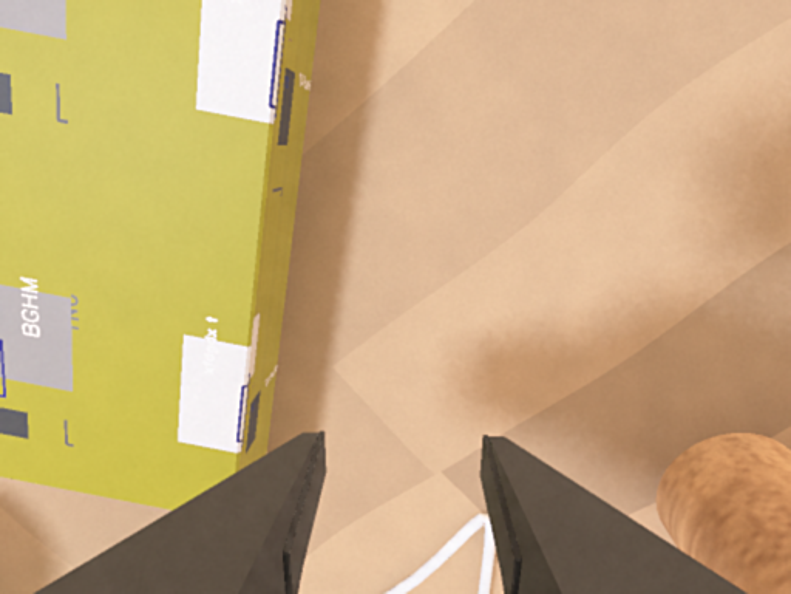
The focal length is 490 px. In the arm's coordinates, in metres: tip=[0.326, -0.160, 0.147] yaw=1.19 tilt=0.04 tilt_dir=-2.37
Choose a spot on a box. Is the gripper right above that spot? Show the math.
Box: pixel (145, 237)
Spot straight below the gripper: (412, 328)
Offset right in the image ~ -0.066 m
Offset up in the image ~ 0.034 m
Image right, in the arm's axes = (cos(yaw), sin(yaw)) = (cos(1.19), sin(1.19)) = (0.372, 0.928)
Image up, in the arm's axes = (-sin(yaw), cos(yaw)) = (-0.928, 0.372)
Move = offset right * image right + offset up * image up = -0.066 * (0.372, 0.928) + 0.034 * (-0.928, 0.372) = (-0.056, -0.049) m
New position = tip + move = (0.326, -0.160) + (-0.056, -0.049) = (0.270, -0.209) m
Distance to move = sqrt((-0.056)**2 + (-0.049)**2) = 0.074 m
Lined up (within 0.02 m)? 0.074 >= 0.02, so no
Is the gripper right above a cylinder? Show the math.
Cylinder: pixel (733, 509)
Spot straight below the gripper: (412, 328)
Offset right in the image ~ 0.092 m
Offset up in the image ~ -0.042 m
Image right, in the arm's axes = (cos(yaw), sin(yaw)) = (cos(1.19), sin(1.19)) = (0.372, 0.928)
Image up, in the arm's axes = (-sin(yaw), cos(yaw)) = (-0.928, 0.372)
Move = offset right * image right + offset up * image up = 0.092 * (0.372, 0.928) + (-0.042) * (-0.928, 0.372) = (0.073, 0.070) m
New position = tip + move = (0.326, -0.160) + (0.073, 0.070) = (0.399, -0.090) m
Distance to move = sqrt(0.073**2 + 0.070**2) = 0.101 m
Lined up (within 0.02 m)? 0.101 >= 0.02, so no
